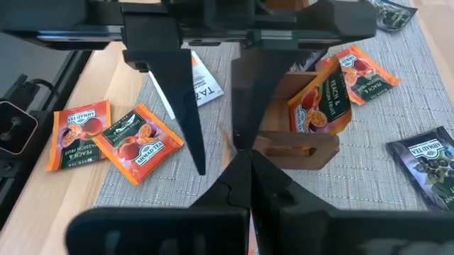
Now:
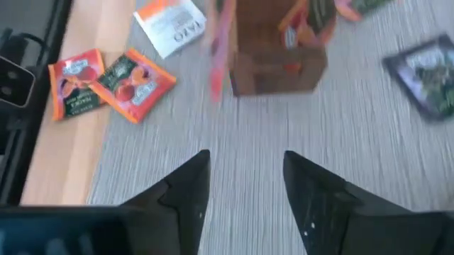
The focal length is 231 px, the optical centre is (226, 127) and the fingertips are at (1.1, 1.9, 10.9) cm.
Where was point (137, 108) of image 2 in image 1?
[140, 168]
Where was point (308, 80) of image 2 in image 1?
[318, 162]
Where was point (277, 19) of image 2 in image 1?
[288, 96]
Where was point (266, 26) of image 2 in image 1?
[276, 98]
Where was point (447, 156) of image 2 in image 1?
out of view
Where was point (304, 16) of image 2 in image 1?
[316, 101]
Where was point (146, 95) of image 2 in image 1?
[150, 155]
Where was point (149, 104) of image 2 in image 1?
[152, 165]
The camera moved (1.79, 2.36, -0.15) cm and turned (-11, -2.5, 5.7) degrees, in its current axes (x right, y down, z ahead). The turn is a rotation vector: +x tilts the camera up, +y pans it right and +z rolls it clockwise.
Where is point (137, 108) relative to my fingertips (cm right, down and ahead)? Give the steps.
Match in image 1: (140, 168)
Lens distortion: small
With the camera's turn undone = (140, 168) rotated by (11, 2.5, -5.7) degrees = (155, 131)
Disparity in y = 131 - 108 = 23 px
Pixels from centre = 131 - 127 = 4 px
Depth = (focal length * move down - pixels from centre * move ahead) / disparity = (231 * 2.36 - 4 * (-0.15)) / 23 = (545.16 - (-0.6)) / 23 = 545.76 / 23 = 23.7 cm
Right of the camera = (x - centre x) * depth / focal length = (137 - 226) * 23.7 / 231 = -9.1 cm
Down from the camera = (y - centre y) * depth / focal length = (108 - 127) * 23.7 / 231 = -1.9 cm
Offset = (right, down, depth) - fingertips = (-9.1, -1.9, 23.7) - (1.1, 1.9, 10.9) = (-10.2, -3.8, 12.8) cm
Would the fingertips close on that exact spot? no
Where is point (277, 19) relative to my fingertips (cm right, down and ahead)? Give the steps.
Match in image 1: (288, 96)
Lens distortion: small
With the camera's turn undone = (288, 96) rotated by (11, 2.5, -5.7) degrees = (296, 41)
Disparity in y = 41 - 19 = 22 px
Pixels from centre = 41 - 127 = -86 px
Depth = (focal length * move down - pixels from centre * move ahead) / disparity = (231 * 2.36 - (-86) * (-0.15)) / 22 = (545.16 - 12.9) / 22 = 532.26 / 22 = 24.2 cm
Right of the camera ~ 5.5 cm
Down from the camera ~ -11.4 cm
Offset = (right, down, depth) - fingertips = (5.5, -11.4, 24.2) - (1.1, 1.9, 10.9) = (4.4, -13.3, 13.3) cm
Would the fingertips close on that exact spot? no
